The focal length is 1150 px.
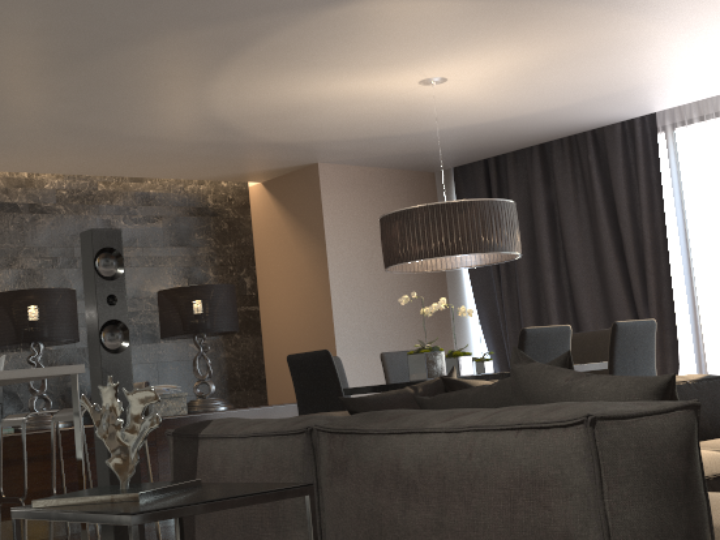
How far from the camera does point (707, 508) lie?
81.0 inches

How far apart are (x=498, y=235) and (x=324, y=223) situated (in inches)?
105

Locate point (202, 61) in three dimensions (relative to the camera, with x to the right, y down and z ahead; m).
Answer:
(-0.81, -1.08, 5.91)

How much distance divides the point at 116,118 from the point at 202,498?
4807mm

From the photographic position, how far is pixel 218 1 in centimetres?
504

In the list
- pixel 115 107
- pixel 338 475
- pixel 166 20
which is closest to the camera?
pixel 338 475

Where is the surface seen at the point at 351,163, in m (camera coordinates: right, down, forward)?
(-0.07, -0.84, 9.02)

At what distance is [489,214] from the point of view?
6339 millimetres

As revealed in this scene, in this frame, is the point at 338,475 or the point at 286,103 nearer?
the point at 338,475

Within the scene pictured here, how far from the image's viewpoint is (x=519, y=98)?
7405 millimetres

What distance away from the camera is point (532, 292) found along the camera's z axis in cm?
929

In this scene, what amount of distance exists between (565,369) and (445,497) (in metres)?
0.45

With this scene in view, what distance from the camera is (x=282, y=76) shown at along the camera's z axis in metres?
6.33

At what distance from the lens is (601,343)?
720 centimetres

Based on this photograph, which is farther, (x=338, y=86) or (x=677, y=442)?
(x=338, y=86)

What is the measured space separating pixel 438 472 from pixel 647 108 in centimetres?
627

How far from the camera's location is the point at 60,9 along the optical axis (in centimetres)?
495

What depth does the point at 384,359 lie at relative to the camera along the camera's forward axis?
7421 mm

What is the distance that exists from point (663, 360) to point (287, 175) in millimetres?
3233

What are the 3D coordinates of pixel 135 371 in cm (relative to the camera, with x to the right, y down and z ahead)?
(-170, 76, 869)

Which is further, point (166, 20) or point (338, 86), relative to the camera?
point (338, 86)

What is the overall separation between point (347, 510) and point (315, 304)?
20.6 ft

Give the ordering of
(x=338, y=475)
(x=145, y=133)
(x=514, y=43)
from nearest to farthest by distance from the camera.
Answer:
(x=338, y=475)
(x=514, y=43)
(x=145, y=133)
